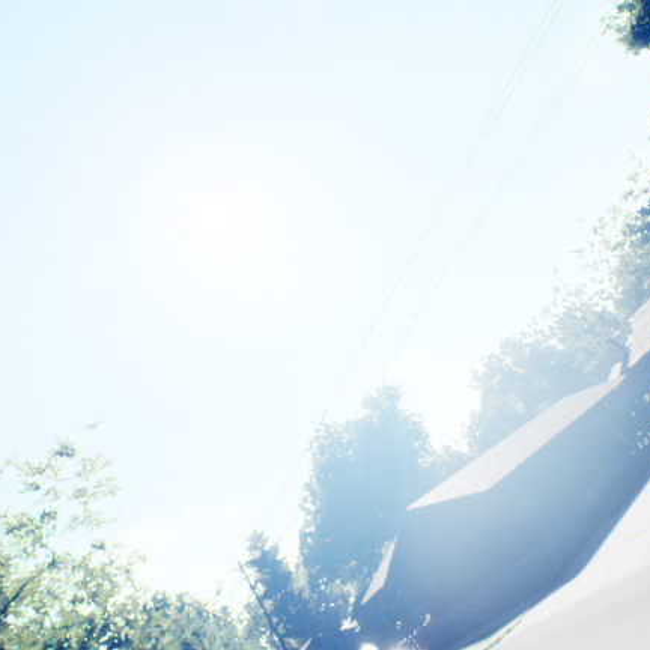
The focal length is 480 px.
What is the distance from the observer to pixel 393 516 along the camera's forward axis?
3078 inches

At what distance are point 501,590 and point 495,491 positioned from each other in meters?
5.07

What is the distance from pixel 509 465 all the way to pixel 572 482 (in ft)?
16.4

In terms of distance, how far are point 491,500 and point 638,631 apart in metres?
15.1

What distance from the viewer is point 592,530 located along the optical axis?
21.2m

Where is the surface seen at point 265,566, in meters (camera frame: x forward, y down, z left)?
(76.88, 37.73, 8.51)

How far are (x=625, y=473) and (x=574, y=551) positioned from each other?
12.4m

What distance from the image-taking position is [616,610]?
37.2ft

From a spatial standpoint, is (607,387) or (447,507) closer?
(447,507)

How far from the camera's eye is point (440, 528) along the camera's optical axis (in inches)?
1061

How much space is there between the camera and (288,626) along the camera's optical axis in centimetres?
7249

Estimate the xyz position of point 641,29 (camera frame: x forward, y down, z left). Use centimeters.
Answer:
(3590, -2386, -2572)

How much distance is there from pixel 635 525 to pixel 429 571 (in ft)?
57.5

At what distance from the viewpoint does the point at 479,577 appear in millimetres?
25332

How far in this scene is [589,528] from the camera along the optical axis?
69.9ft

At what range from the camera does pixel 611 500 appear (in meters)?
24.5

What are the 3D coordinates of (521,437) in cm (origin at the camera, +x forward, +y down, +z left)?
(3200, 781, -1386)

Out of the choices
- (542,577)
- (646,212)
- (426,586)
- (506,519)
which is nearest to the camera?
(542,577)

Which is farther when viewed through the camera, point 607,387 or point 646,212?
point 646,212

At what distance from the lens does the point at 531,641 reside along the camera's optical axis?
1445cm

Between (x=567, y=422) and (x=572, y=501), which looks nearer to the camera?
(x=572, y=501)

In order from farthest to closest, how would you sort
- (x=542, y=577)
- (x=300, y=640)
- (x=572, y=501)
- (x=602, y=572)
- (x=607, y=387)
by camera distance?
(x=300, y=640) > (x=607, y=387) > (x=572, y=501) > (x=542, y=577) > (x=602, y=572)

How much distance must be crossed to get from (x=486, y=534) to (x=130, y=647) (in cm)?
4619
